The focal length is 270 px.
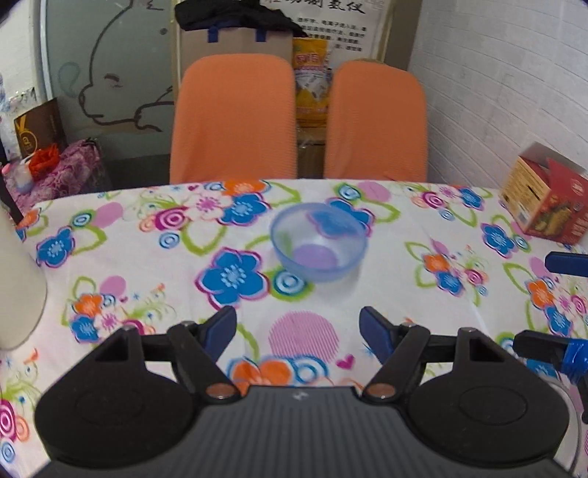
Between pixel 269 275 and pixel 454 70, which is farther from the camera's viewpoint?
pixel 454 70

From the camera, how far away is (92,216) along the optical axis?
12.63 inches

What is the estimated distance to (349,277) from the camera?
29.8cm

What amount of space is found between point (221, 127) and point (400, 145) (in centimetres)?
57.1

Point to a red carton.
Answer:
(547,198)

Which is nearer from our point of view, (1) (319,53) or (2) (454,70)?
(2) (454,70)

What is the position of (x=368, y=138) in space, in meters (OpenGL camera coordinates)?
(0.207, 0.336, -0.808)

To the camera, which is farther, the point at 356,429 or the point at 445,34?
the point at 445,34

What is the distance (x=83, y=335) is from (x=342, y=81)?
848 mm

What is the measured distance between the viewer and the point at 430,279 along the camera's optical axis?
306 mm

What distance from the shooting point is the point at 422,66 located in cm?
95.2

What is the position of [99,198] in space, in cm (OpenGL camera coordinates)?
(-33.1, 7.4, -35.0)

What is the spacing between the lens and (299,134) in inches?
39.94

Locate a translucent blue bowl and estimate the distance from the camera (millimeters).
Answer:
(318,242), 331 millimeters

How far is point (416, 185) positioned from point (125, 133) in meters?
1.381

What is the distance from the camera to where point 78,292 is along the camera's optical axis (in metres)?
0.234

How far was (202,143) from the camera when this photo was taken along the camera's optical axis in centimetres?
71.6

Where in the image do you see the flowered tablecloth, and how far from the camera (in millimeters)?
(146,264), 278 millimeters

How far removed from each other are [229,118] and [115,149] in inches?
36.33

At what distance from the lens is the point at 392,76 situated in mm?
735
